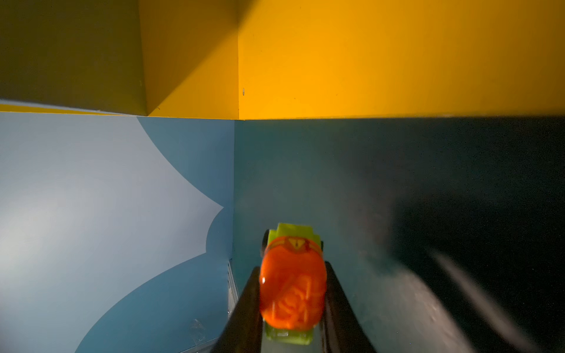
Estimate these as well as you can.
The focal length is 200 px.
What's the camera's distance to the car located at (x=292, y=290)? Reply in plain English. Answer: It's 6.9 centimeters away.
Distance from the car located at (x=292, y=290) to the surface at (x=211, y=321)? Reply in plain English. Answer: I'd say 71.0 centimeters.
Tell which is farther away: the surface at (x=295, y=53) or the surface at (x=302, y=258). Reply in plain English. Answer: The more distant is the surface at (x=295, y=53).
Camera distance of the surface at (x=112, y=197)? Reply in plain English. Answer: Its depth is about 39.8 centimeters.
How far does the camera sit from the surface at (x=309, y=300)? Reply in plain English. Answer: Maybe 6.9 centimeters.
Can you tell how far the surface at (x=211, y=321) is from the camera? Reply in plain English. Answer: I'd estimate 60.3 centimeters.
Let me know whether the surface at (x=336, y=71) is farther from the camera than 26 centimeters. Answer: No
